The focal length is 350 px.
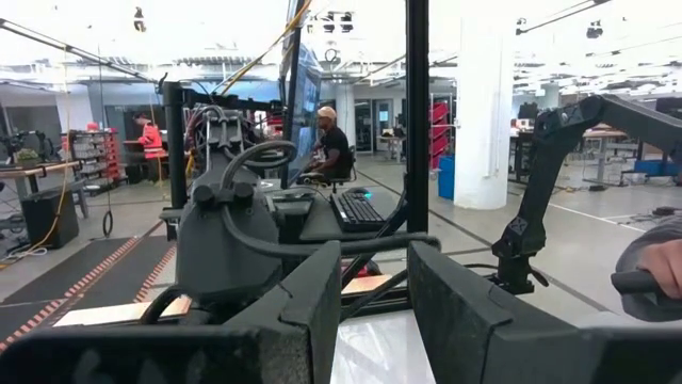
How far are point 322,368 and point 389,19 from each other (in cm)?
540.0

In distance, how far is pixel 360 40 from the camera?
4.898m

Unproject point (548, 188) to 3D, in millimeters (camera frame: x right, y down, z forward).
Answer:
(414, -14, 695)

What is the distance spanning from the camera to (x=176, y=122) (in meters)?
1.031

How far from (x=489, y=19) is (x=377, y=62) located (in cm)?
180.2

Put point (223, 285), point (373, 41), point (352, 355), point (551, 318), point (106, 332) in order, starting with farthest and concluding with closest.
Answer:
point (373, 41)
point (352, 355)
point (223, 285)
point (551, 318)
point (106, 332)

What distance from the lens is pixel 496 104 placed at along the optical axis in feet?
12.358

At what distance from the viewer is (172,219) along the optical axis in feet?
3.500

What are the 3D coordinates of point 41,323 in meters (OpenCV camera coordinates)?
(-1.871, 0.793, 2.107)

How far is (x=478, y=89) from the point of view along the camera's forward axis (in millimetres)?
3778

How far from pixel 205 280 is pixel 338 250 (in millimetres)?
138

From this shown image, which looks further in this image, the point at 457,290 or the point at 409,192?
the point at 409,192

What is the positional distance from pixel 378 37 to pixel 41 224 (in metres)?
4.593

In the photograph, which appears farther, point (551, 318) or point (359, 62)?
point (359, 62)

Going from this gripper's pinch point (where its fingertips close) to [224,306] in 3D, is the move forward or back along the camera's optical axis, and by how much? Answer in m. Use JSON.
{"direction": "forward", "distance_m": 0.106}

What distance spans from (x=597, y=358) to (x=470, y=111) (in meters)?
4.204

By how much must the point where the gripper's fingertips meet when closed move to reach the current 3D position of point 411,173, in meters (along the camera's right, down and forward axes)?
(0.120, -0.061, 0.555)

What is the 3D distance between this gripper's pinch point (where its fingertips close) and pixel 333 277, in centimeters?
3.3

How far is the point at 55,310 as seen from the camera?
88.39 inches

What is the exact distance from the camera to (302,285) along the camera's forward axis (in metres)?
0.074

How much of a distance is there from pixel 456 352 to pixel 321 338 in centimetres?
2.8

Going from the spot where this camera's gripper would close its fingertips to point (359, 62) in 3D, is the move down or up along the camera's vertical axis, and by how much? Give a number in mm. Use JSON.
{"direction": "up", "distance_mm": 1960}

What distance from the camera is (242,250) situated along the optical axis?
21.4 centimetres

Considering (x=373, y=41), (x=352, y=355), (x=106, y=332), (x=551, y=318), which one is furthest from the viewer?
(x=373, y=41)

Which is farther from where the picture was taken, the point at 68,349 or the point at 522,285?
the point at 522,285

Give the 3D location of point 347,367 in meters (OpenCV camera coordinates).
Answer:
(0.007, 0.300, 0.599)

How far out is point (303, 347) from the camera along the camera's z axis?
51mm
